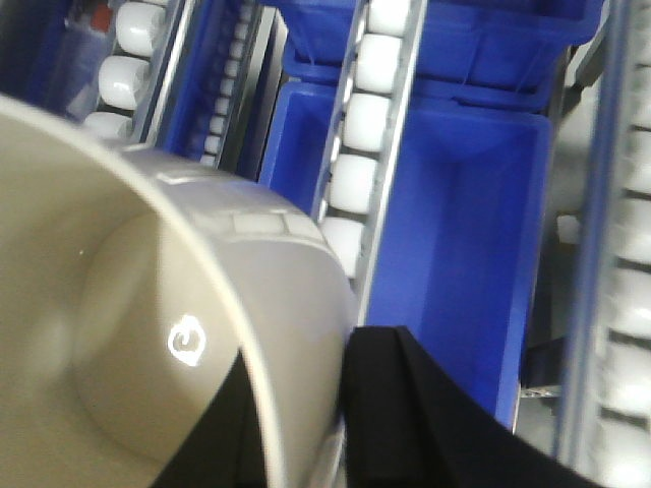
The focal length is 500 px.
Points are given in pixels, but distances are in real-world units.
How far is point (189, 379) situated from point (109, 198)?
0.064 meters

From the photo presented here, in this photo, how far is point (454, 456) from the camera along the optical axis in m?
0.070

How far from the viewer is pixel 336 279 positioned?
12.0 centimetres

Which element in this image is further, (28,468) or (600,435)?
(600,435)

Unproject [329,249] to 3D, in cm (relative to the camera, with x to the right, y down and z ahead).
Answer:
(0.1, 0.6, 13.0)

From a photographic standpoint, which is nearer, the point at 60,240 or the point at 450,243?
the point at 60,240

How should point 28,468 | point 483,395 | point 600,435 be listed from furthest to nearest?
1. point 483,395
2. point 600,435
3. point 28,468

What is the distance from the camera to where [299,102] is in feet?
2.324

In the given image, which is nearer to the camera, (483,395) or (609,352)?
(609,352)

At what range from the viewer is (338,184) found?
0.271 m

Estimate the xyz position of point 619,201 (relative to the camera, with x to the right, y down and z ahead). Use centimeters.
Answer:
(14.9, -1.3, 25.8)

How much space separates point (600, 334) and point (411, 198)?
0.563 meters

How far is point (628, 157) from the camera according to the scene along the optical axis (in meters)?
0.261

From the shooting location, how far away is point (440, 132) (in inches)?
28.33

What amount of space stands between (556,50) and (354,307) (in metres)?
0.510

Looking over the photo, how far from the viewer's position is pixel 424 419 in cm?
8.2

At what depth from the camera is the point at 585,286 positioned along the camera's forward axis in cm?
26.2

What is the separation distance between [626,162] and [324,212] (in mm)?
157

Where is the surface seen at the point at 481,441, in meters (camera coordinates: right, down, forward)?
(0.023, 0.031, 0.074)

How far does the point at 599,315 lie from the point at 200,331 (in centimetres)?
19.3

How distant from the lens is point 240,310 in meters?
0.074

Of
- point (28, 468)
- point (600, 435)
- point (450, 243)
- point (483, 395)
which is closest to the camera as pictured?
point (28, 468)

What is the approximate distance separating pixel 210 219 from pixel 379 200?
19.7cm
